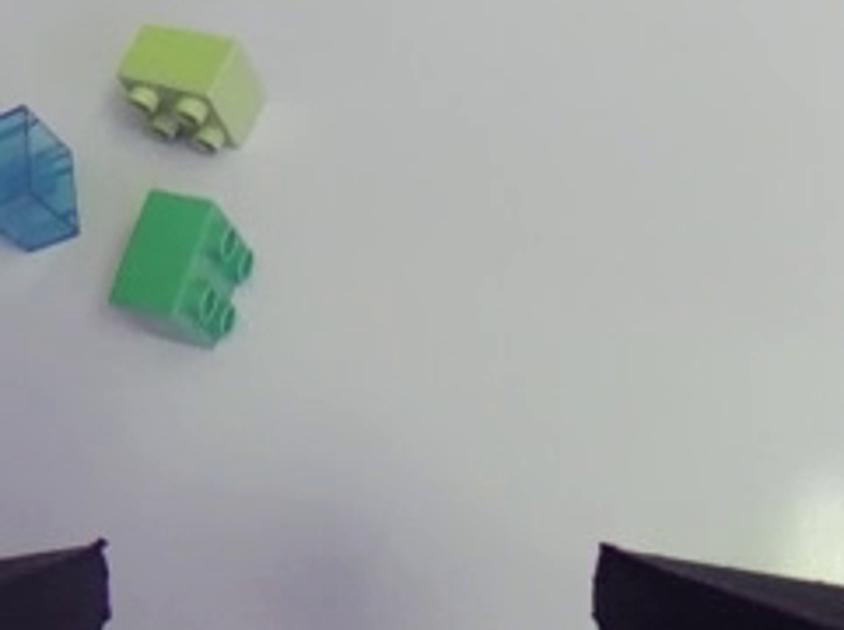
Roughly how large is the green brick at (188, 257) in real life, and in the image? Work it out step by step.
Physical size ≈ 3.4 cm
Opposite edges: (163, 334), (208, 201)
Size in pixels = √((208 − 163)² + (334 − 201)²) = 140 px
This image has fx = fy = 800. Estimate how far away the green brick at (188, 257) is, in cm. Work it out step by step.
Depth = focal length × physical size / size in pixels = 800 × 3.4 / 140 = 19.4 cm
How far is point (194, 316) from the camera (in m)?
0.191
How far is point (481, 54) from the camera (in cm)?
22.3
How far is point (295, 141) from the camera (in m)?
0.225
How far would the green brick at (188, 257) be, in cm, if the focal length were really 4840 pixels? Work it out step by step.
Depth = focal length × physical size / size in pixels = 4840 × 3.4 / 140 = 117.5 cm
